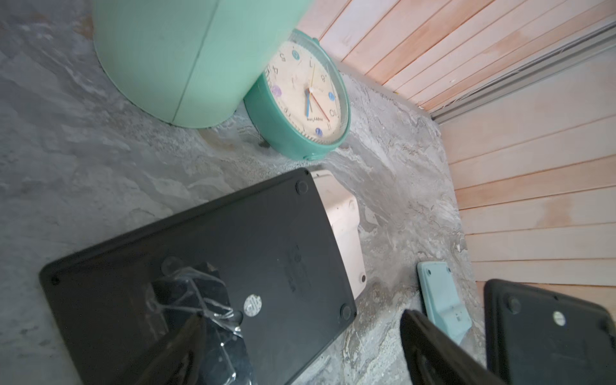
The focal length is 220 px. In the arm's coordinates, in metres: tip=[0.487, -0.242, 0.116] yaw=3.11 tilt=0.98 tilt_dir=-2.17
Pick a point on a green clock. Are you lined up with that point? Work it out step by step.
Green clock: at (296, 100)
Where the gripper would land if lowered straight down: (252, 306)
Offset right in the image ≈ 0.034 m
Offset up in the image ≈ 0.162 m
Image right, in the arm's axes = (cos(yaw), sin(yaw)) = (cos(3.11), sin(3.11)) = (-1.000, 0.032)
Image up, in the arm's axes = (-sin(yaw), cos(yaw)) = (-0.032, -1.000)
Move = offset right × image right + offset up × image up = 0.034 × (-1.000, 0.032) + 0.162 × (-0.032, -1.000) = (-0.039, -0.161) m
Target = tip + move = (0.487, -0.242) + (-0.039, -0.161) = (0.448, -0.403) m
Distance to move = √((-0.039)² + (-0.161)²) = 0.166 m
Lined up (within 0.02 m)? 0.166 ≥ 0.02, so no
